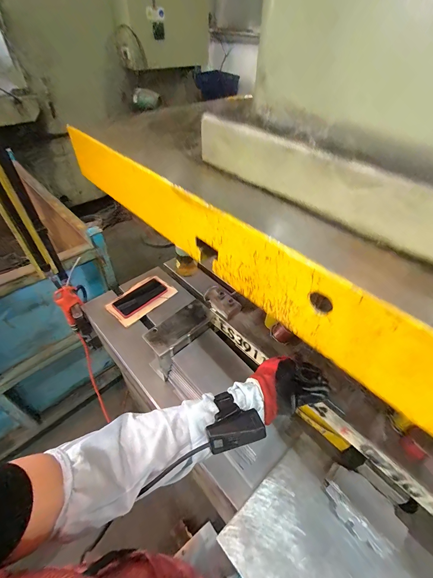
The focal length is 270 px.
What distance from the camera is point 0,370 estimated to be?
1067 mm

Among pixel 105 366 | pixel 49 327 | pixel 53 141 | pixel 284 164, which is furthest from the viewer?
pixel 53 141

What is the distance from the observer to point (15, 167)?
1.430 m

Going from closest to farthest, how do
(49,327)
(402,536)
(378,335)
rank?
(378,335) < (402,536) < (49,327)

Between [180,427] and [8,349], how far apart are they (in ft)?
3.466

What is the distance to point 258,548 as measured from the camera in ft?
1.516

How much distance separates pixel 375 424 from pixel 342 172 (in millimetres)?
469

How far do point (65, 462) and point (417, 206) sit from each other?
399 mm

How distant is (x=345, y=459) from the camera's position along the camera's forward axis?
0.546 meters

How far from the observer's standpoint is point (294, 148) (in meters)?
0.264

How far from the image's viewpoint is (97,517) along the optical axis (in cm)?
27.2

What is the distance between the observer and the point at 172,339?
607 millimetres

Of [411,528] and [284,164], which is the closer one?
[284,164]

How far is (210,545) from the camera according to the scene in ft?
3.403

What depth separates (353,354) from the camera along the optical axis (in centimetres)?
23.8

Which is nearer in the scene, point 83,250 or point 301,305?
point 301,305

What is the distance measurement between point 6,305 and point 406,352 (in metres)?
1.195

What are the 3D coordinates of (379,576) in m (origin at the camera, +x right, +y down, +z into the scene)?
(0.271, 0.477, 0.448)

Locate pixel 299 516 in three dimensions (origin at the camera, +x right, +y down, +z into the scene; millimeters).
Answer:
(153, 418, 496)

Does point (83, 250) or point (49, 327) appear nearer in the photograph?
point (83, 250)

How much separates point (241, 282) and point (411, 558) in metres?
0.579

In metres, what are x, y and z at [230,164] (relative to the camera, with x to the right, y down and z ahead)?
(0.017, -0.151, 0.328)

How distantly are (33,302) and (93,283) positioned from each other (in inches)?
9.24
